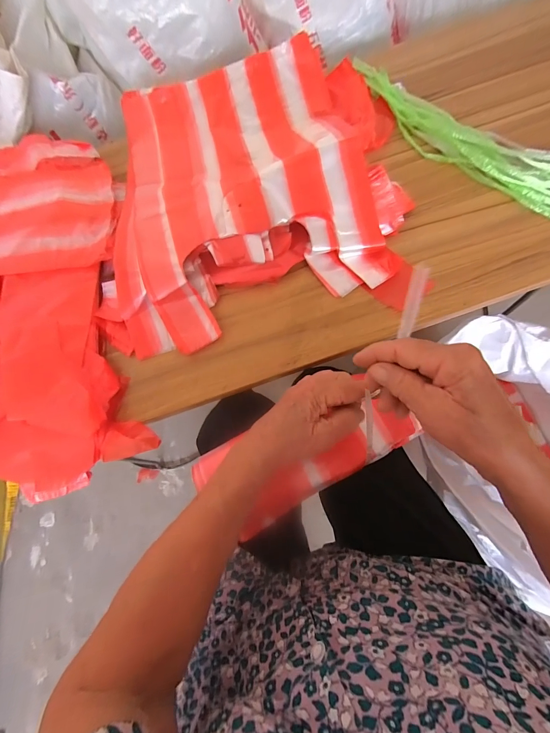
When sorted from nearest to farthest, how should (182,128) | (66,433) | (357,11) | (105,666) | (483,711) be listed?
(483,711), (105,666), (66,433), (182,128), (357,11)

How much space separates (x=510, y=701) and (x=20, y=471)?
1.521ft

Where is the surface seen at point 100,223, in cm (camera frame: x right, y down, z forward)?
(-24.5, -20.0, 45.9)

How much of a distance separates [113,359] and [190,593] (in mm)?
293

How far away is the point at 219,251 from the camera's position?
0.403 meters

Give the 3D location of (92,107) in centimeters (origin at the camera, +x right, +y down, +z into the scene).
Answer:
(-33.7, -47.9, 60.4)

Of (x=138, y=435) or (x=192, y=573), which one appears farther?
(x=138, y=435)

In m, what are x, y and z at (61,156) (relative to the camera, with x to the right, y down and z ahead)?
(-0.315, -0.309, 0.482)

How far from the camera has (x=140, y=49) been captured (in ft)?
1.847

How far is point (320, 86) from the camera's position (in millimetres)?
489

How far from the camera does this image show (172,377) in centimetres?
40.5

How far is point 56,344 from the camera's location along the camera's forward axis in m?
0.395

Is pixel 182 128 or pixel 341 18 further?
pixel 341 18

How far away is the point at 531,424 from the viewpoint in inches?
26.08

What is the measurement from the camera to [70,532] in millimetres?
773

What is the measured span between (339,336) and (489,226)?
25.1 centimetres

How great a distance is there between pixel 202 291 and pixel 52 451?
25.2 cm

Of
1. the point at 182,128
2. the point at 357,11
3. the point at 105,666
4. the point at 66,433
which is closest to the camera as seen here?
the point at 105,666

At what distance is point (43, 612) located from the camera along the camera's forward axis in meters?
0.717

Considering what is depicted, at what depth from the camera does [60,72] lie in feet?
2.018

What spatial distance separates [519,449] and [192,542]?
9.33 inches

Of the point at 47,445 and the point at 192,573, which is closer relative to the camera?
the point at 192,573

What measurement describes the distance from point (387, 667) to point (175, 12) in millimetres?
893
